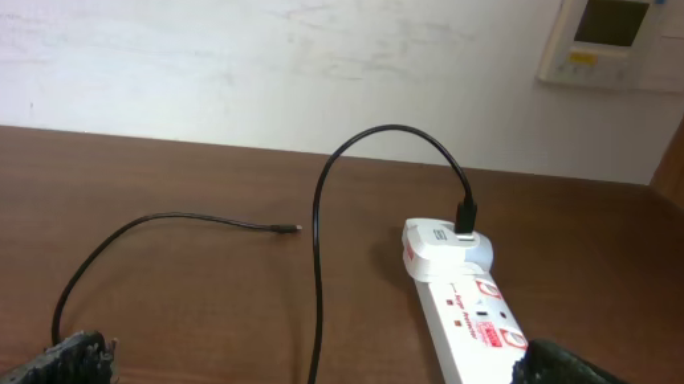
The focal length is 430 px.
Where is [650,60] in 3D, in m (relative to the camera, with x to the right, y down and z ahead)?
(0.411, -0.176, 0.596)

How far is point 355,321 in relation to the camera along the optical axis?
0.344m

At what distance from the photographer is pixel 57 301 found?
0.314m

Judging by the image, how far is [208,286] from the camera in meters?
0.353

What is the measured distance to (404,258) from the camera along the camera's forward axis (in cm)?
37.5

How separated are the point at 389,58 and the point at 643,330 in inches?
15.96

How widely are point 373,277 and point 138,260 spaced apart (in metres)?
0.210

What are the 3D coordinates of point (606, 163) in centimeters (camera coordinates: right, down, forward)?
(40.3, -4.3, 67.7)

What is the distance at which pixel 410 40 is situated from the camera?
0.565 metres

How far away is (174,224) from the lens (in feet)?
1.396

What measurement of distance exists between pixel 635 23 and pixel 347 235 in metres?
0.466

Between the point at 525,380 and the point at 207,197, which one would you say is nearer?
the point at 525,380

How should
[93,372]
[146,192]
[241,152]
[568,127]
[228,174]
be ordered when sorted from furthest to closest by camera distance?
[568,127] > [241,152] > [228,174] > [146,192] > [93,372]

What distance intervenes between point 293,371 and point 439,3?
0.467 metres

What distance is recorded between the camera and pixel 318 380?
0.290m

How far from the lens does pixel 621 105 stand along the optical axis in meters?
0.632

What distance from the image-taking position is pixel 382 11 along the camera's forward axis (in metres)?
0.545

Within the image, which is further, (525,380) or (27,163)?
(27,163)

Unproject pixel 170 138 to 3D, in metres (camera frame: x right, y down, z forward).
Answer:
(-0.246, -0.077, 0.602)

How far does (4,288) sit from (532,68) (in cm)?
63.7

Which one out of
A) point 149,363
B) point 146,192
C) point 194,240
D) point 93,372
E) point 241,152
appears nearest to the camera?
point 93,372

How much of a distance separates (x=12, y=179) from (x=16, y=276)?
0.182 metres
